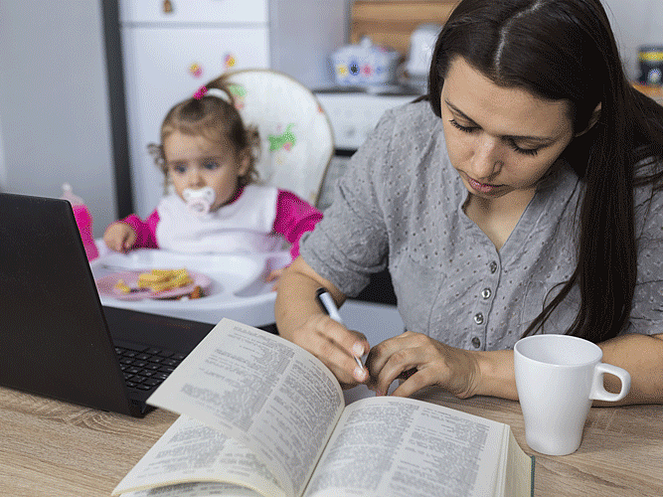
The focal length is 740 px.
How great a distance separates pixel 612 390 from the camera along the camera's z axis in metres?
0.82

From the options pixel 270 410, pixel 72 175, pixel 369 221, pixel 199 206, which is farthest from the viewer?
pixel 72 175

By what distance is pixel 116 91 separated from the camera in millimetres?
2463

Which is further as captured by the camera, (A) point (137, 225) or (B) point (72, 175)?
(B) point (72, 175)

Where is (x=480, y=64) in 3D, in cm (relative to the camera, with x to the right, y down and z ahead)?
(16, -19, 78)

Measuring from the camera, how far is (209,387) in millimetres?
611

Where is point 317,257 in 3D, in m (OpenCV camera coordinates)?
(-0.02, 0.01, 1.08)

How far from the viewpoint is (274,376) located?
68cm

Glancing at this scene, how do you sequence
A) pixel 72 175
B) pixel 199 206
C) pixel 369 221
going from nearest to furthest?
pixel 369 221 < pixel 199 206 < pixel 72 175

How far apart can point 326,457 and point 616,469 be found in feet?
0.88

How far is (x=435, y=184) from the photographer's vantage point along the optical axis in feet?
3.44

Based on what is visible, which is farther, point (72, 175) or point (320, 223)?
point (72, 175)

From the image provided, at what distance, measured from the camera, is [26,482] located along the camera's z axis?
64 centimetres

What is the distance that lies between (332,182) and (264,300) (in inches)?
46.4

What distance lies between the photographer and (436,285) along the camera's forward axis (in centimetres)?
105

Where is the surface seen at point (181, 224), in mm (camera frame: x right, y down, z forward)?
(-356, -58, 1742)

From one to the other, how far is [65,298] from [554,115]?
52 centimetres

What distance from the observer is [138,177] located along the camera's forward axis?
8.36 feet

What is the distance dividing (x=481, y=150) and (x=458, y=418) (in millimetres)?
296

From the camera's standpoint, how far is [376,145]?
1.09 meters

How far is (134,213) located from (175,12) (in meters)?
0.70

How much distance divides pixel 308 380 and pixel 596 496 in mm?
273

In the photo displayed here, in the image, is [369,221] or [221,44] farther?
[221,44]
